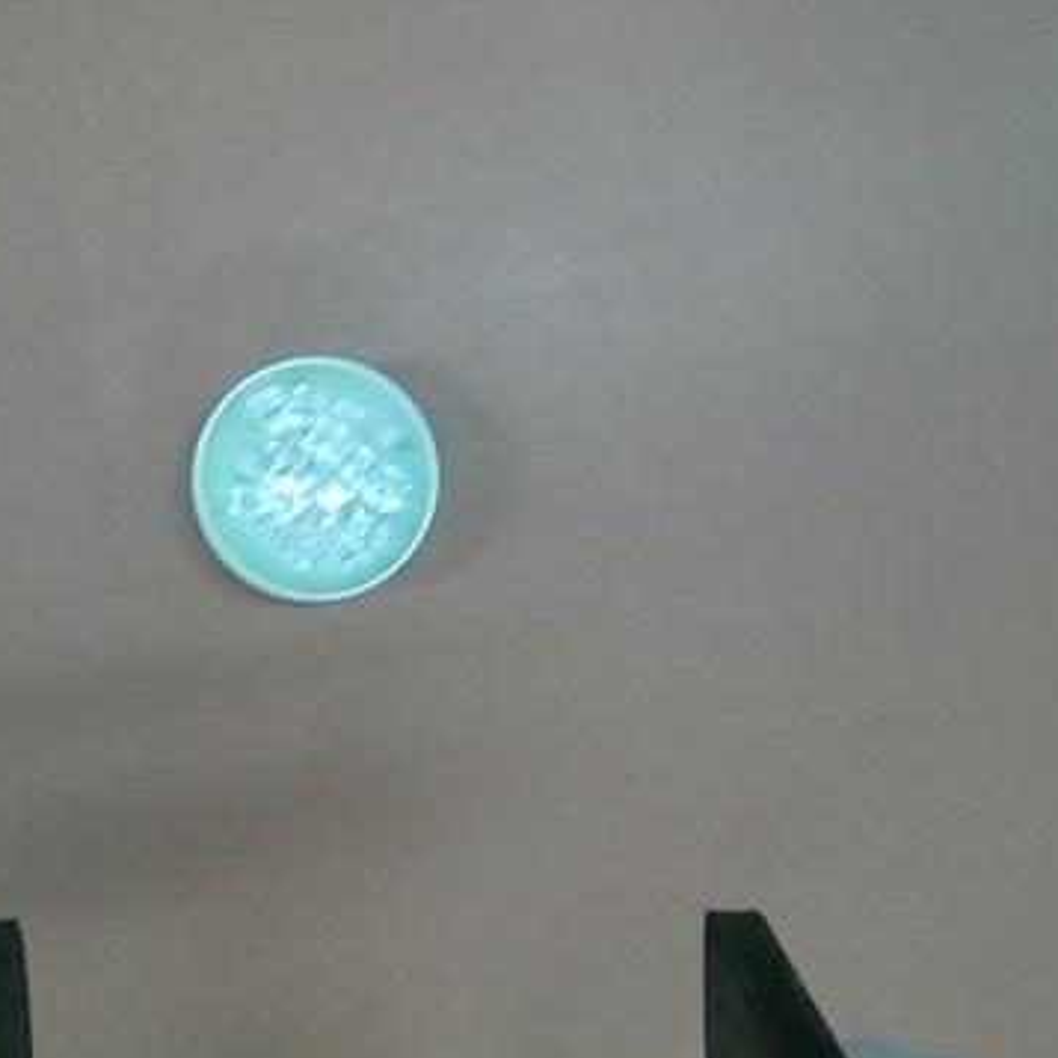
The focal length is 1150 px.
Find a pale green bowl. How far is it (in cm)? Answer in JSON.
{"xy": [312, 466], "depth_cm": 66.0}
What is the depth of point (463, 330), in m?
0.68
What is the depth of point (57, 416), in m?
0.68
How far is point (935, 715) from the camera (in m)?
0.71
